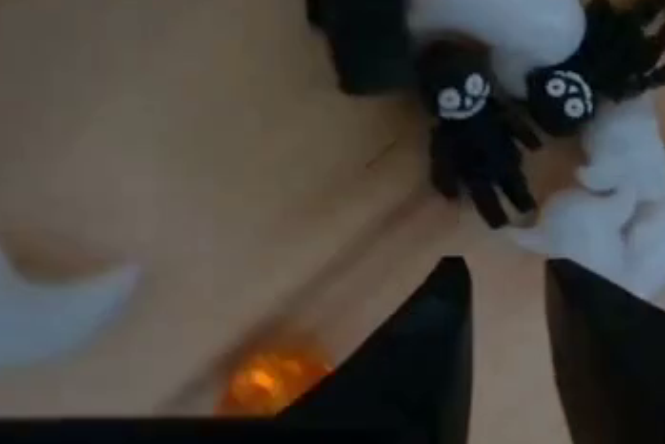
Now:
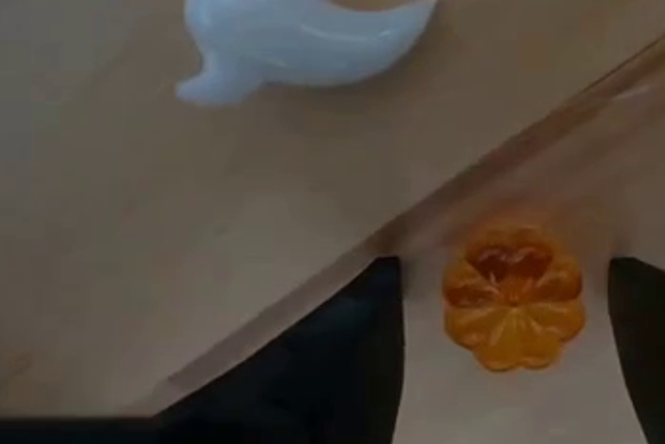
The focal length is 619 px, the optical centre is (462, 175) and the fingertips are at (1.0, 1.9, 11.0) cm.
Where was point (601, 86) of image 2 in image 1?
[300, 293]
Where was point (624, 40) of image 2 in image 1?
[310, 259]
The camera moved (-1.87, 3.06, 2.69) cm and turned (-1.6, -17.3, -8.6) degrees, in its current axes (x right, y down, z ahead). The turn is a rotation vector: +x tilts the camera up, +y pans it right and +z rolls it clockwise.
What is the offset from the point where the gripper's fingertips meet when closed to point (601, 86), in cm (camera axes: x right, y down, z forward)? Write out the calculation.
In image 1: (300, 293)
Lens distortion: small
Corrected for the turn = (300, 293) rotated by (1.6, 17.3, 8.6) degrees = (476, 261)
Parallax in y = 261 - 86 = 175 px
Pixels from centre = 261 - 175 = 86 px
Depth = (focal length · move down - pixels from centre · move ahead) / parallax = (619 · 3.06 - 86 · 2.69) / 175 = (1894.14 - 231.34) / 175 = 1662.8 / 175 = 9.5 cm
Right of the camera = (x - centre x) · depth / focal length = (601 - 462) · 9.5 / 619 = 2.1 cm
Down from the camera = (y - centre y) · depth / focal length = (86 - 175) · 9.5 / 619 = -1.4 cm
From the fingertips = (right, down, depth) - fingertips = (2.1, -1.4, 9.5) - (1.0, 1.9, 11.0) = (1.1, -3.3, -1.5) cm
Is that point where the fingertips would close? no
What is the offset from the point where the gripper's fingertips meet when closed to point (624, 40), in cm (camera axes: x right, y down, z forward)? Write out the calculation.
In image 1: (310, 259)
Lens distortion: small
Corrected for the turn = (310, 259) rotated by (1.6, 17.3, 8.6) degrees = (490, 230)
Parallax in y = 230 - 40 = 190 px
Pixels from centre = 230 - 175 = 55 px
Depth = (focal length · move down - pixels from centre · move ahead) / parallax = (619 · 3.06 - 55 · 2.69) / 190 = (1894.14 - 147.95) / 190 = 1746.19 / 190 = 9.2 cm
Right of the camera = (x - centre x) · depth / focal length = (624 - 462) · 9.2 / 619 = 2.4 cm
Down from the camera = (y - centre y) · depth / focal length = (40 - 175) · 9.2 / 619 = -2.0 cm
From the fingertips = (right, down, depth) - fingertips = (2.4, -2.0, 9.2) - (1.0, 1.9, 11.0) = (1.4, -3.9, -1.8) cm
Is that point where the fingertips would close? no
